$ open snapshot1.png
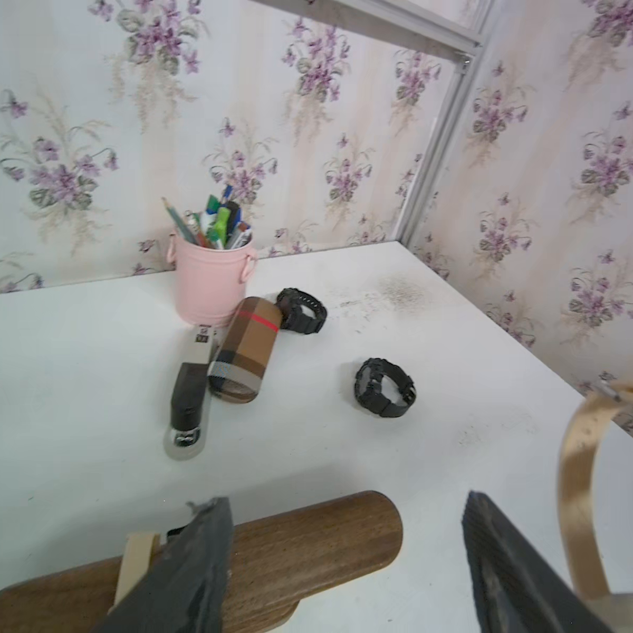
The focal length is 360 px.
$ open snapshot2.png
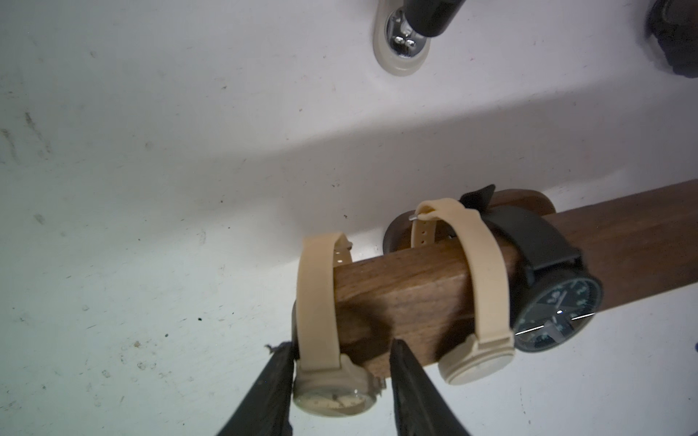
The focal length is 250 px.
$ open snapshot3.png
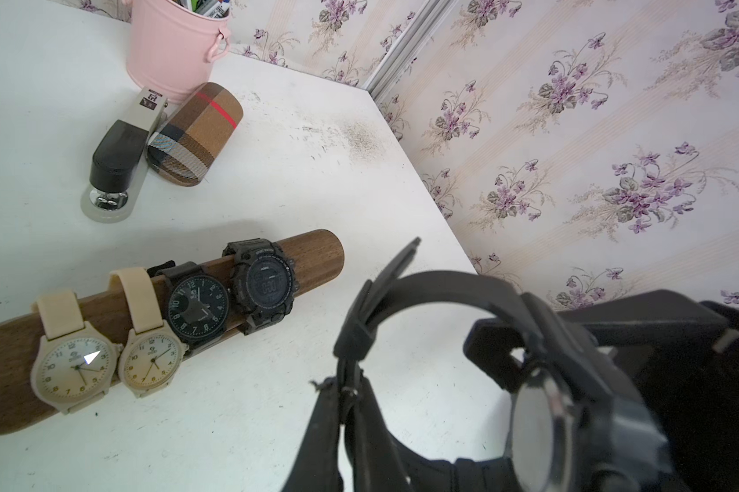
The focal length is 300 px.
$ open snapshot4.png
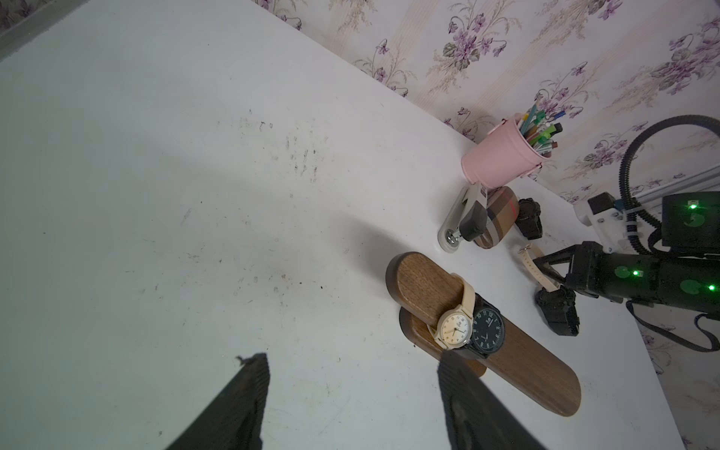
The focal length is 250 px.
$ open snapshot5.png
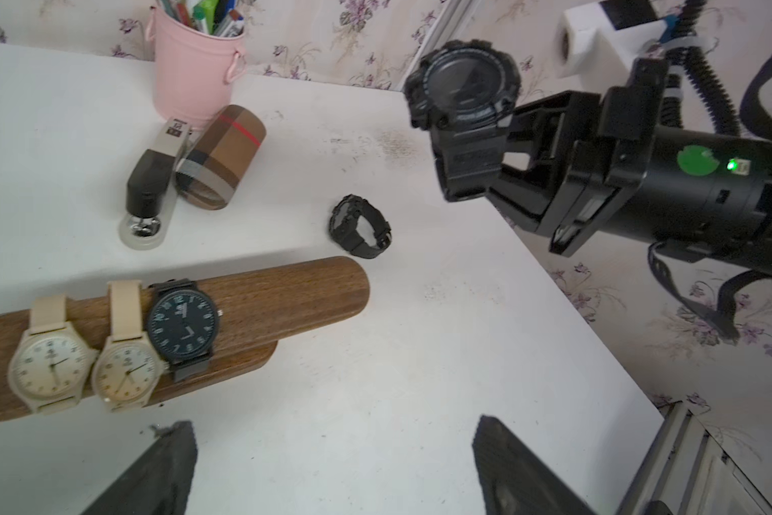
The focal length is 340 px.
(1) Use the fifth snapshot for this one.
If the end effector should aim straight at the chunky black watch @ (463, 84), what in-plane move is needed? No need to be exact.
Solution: right: 0.06 meters / up: 0.08 meters
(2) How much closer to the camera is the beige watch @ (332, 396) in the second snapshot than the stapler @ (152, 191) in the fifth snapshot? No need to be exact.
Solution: 0.20 meters
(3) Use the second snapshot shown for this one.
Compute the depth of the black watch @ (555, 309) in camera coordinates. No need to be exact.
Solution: 0.10 meters
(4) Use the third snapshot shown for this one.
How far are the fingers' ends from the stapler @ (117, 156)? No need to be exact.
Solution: 0.26 meters
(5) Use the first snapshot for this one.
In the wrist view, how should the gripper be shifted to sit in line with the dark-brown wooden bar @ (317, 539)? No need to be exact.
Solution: left: 0.02 meters / down: 0.16 meters
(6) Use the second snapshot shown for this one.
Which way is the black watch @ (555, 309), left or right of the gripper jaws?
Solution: right
